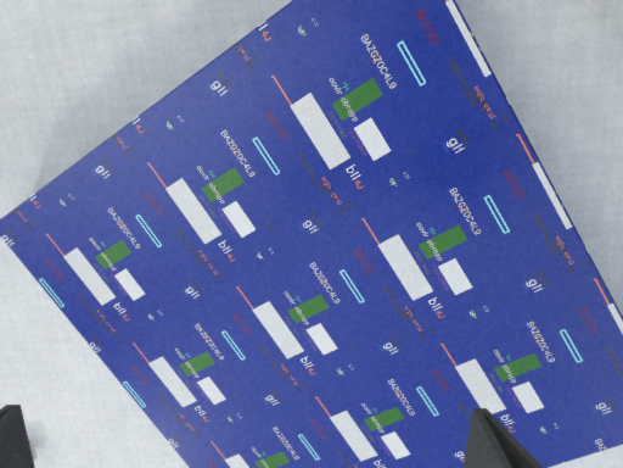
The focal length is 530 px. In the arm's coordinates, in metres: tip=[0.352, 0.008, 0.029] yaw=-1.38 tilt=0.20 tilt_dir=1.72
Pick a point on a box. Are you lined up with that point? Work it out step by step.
Box: at (334, 255)
Where the gripper would land: (322, 259)
Error right in the image ~ 0.004 m
Error up in the image ~ 0.002 m
Image right, in the arm's axes = (cos(yaw), sin(yaw)) = (cos(-1.38), sin(-1.38)) = (0.190, -0.982)
Image up, in the arm's axes = (-sin(yaw), cos(yaw)) = (0.982, 0.190)
Move = error right * image right + error up * image up = 0.004 * (0.190, -0.982) + 0.002 * (0.982, 0.190) = (0.003, -0.004) m
New position = tip + move = (0.352, 0.008) + (0.003, -0.004) = (0.355, 0.004) m
Length of the move = sqrt(0.003**2 + (-0.004)**2) = 0.005 m
Lined up (within 0.02 m)? 0.005 < 0.02, so yes
